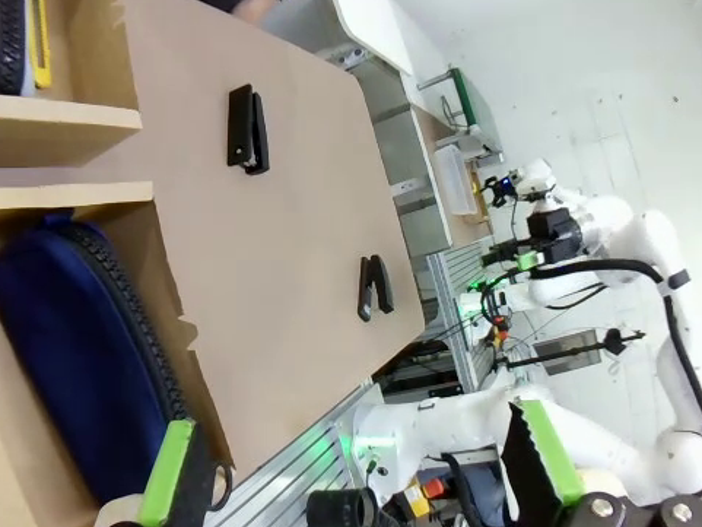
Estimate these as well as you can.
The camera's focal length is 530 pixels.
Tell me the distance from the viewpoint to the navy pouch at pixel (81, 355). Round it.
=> roughly 33 cm
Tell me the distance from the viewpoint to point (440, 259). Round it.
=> roughly 198 cm
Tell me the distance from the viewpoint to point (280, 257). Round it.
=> roughly 70 cm
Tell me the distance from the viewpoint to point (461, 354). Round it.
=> roughly 193 cm
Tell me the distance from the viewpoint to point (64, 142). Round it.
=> roughly 36 cm
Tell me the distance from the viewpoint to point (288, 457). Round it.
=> roughly 83 cm
